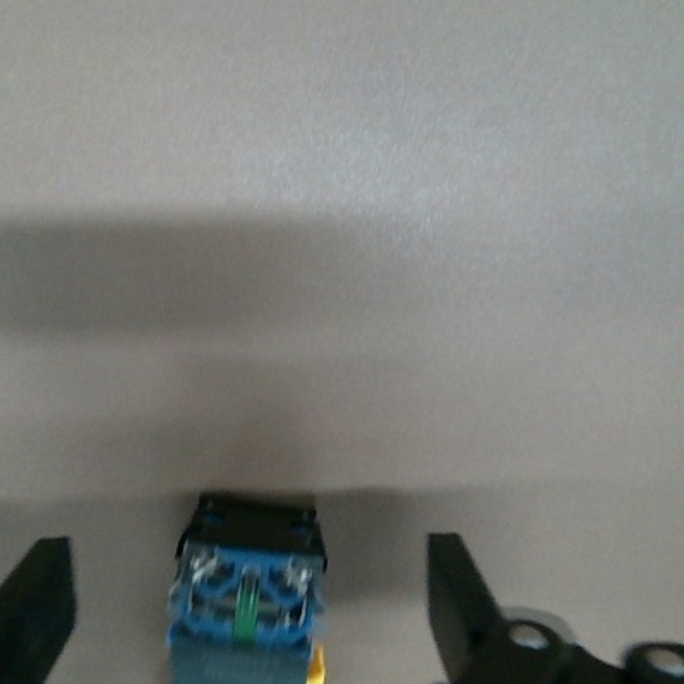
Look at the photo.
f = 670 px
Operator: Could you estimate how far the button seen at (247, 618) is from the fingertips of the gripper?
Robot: Looks like 20 mm.
